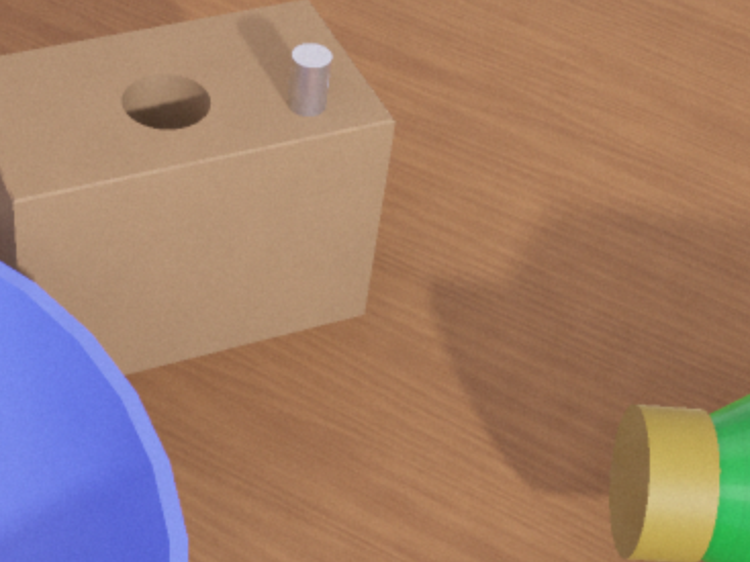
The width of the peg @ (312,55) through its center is 0.3 in.
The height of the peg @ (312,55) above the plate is 0.5 in.
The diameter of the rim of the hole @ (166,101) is 0.7 in.
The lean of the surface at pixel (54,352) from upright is 19°.
